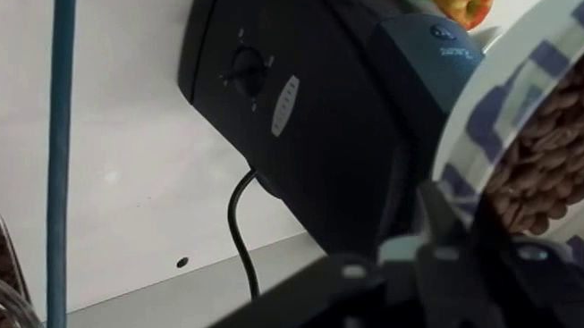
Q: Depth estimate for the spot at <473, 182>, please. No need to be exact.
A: 14 cm
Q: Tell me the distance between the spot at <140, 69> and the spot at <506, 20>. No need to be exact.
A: 46 cm
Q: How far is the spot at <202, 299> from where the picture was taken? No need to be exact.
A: 65 cm
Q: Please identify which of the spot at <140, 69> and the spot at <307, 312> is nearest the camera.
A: the spot at <307, 312>
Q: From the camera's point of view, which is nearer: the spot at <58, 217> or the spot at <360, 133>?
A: the spot at <58, 217>
